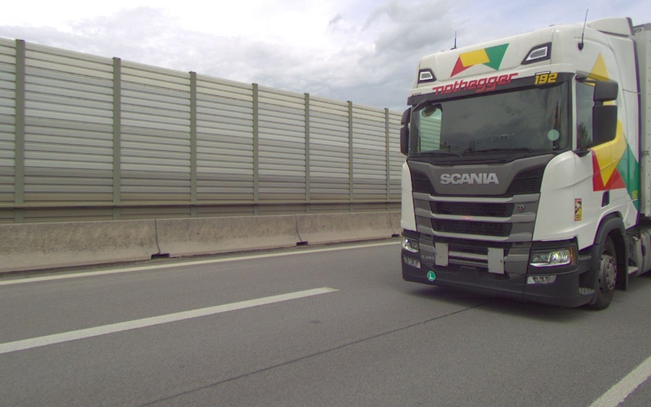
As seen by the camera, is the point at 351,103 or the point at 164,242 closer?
the point at 164,242

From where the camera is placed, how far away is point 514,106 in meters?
8.22

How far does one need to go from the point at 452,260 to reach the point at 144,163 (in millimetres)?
7533

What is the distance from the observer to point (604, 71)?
6539mm

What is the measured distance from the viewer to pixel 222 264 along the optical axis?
377 inches

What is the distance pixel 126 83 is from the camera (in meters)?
10.9

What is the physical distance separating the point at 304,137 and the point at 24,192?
7.93 m

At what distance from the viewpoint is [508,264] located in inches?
254

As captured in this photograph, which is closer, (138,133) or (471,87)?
(471,87)

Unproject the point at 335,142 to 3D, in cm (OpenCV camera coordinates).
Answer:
(29, -190, 1582)

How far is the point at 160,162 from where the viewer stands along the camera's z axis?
11474mm

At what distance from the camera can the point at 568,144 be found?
6034mm

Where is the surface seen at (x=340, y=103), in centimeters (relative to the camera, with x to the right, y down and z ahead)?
(48, -319, 1606)

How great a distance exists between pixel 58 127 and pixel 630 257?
10.5m

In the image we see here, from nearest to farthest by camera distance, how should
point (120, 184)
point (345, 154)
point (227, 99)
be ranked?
1. point (120, 184)
2. point (227, 99)
3. point (345, 154)

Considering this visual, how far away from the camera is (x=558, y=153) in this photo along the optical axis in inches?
237

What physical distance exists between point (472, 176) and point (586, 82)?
1.70m

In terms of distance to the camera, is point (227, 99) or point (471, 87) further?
point (227, 99)

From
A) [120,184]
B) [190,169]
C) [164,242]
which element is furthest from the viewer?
[190,169]

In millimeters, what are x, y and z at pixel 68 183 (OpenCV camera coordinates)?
(-5515, -412, 9952)

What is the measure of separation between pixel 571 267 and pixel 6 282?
8.01 metres

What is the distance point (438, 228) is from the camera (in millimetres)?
7173

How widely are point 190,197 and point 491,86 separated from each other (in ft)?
26.1
